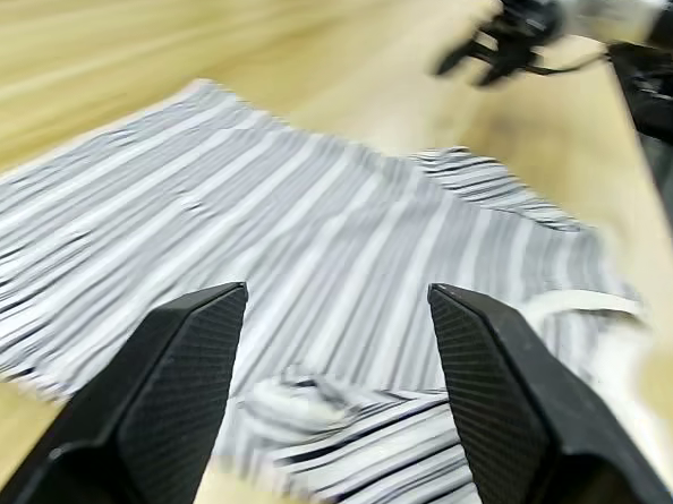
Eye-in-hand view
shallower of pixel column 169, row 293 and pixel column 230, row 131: Pixel column 169, row 293.
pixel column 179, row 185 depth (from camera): 27.5 centimetres.
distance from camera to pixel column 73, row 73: 36.6 centimetres.
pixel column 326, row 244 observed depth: 25.7 centimetres.
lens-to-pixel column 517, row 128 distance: 47.6 centimetres.
